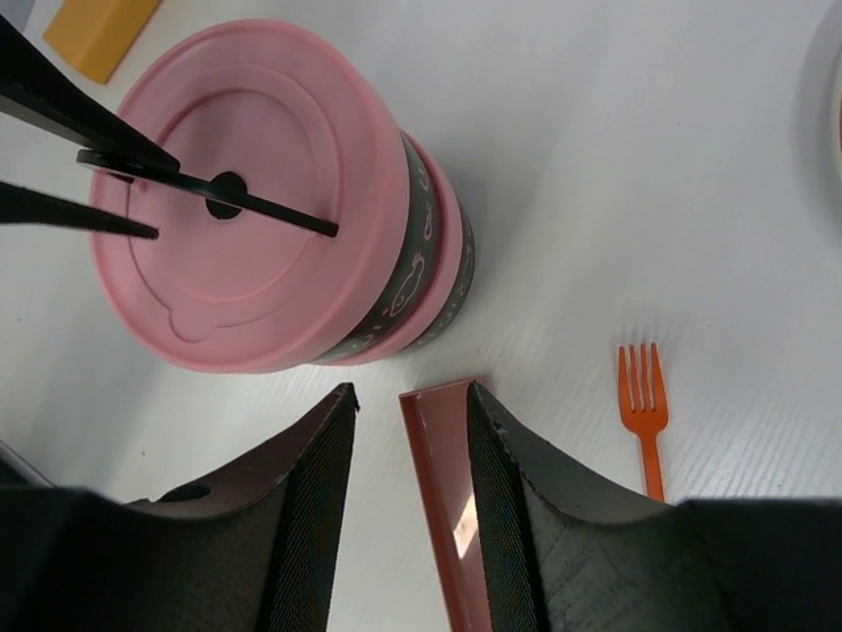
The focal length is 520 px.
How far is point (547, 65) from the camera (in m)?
0.293
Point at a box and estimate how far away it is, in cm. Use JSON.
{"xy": [422, 262], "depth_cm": 20.4}
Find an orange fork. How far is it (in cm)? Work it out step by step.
Position in the image: (646, 410)
Edges: (624, 425), (667, 420)
Apparent span = √((667 − 624)² + (425 − 420)²) = 43 px
Physical span ≈ 2.1 cm
Distance = focal length × physical span ÷ apparent span = 520 × 2.1 ÷ 43 = 25.4 cm
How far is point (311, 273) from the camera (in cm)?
16.5
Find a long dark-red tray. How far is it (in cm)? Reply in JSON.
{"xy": [454, 515], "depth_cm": 28.9}
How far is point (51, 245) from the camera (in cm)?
40.6
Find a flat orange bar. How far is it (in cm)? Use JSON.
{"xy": [101, 29], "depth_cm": 37.0}
